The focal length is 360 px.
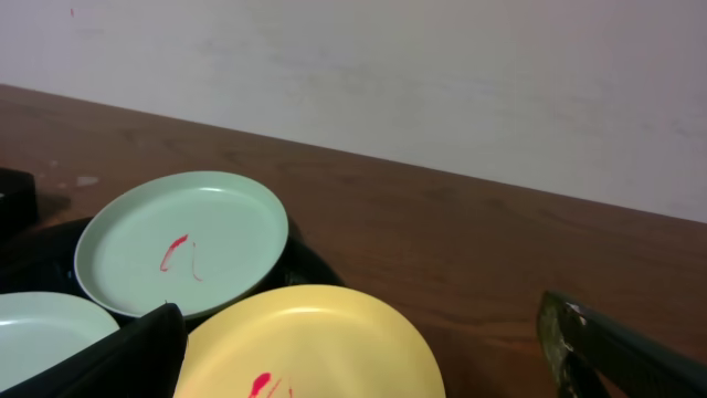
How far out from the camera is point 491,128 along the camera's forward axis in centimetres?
56.2

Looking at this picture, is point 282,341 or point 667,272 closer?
point 282,341

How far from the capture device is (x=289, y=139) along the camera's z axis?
641 millimetres

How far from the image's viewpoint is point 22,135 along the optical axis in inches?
21.46

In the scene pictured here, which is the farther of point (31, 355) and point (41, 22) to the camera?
point (41, 22)

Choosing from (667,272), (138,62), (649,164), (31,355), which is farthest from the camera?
(138,62)

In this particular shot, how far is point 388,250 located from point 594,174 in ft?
1.274

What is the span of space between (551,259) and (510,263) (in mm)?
59

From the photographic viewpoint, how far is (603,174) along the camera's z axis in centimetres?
55.7

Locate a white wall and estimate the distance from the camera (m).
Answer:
(443,76), 0.538 m

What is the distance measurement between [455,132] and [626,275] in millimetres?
297

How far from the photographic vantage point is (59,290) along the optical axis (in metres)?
0.299

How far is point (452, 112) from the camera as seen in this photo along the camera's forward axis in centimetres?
56.1

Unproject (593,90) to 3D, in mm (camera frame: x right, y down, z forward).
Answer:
(348, -153, 507)

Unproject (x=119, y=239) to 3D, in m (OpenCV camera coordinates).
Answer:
(-0.219, 0.040, 0.338)

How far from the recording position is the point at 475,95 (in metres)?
0.543

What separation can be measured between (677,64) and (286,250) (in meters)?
0.559

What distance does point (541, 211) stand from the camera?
1.728ft
